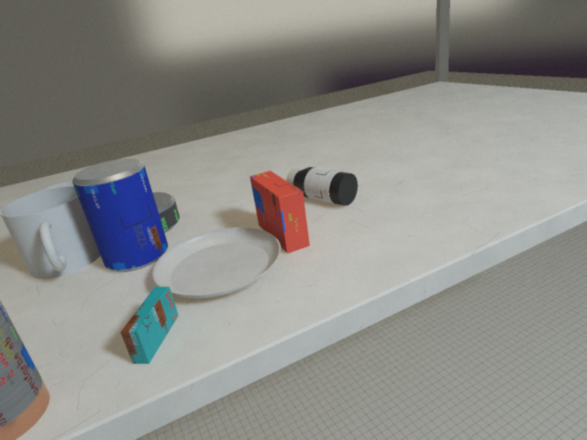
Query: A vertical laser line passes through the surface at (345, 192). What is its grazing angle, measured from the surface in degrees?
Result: 0
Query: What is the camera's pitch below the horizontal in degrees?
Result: 25
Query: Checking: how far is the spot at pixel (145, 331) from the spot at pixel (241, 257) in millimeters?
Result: 149
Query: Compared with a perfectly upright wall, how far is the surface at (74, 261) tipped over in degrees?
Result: 1
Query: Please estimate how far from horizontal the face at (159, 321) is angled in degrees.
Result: 90
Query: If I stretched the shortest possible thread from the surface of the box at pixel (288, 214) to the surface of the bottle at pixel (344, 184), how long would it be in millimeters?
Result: 55
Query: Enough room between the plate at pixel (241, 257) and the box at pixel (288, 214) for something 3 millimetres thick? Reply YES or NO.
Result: YES
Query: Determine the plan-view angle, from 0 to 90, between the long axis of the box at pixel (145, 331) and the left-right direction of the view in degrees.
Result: 81
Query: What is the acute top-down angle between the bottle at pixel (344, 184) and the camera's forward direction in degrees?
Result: 44
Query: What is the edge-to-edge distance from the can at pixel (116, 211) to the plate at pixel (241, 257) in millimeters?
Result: 17
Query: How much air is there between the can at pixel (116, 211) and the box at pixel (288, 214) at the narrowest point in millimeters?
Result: 112
